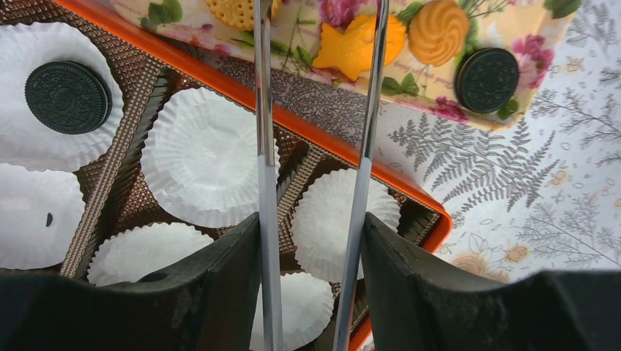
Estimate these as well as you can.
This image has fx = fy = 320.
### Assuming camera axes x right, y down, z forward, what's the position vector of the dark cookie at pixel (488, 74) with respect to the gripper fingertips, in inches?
(5.0, -3.7, 3.0)

